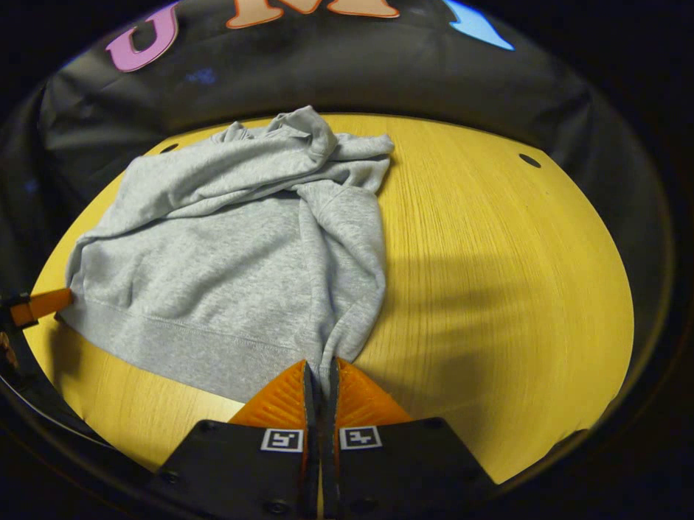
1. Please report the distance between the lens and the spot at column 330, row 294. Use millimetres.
174 mm
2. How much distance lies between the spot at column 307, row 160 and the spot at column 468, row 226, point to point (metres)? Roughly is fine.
0.18 m
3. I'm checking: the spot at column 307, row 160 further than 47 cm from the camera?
no
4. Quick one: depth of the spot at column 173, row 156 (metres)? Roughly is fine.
0.20 m
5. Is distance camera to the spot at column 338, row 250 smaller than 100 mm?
no
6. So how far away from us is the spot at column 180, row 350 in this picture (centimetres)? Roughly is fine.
14 cm
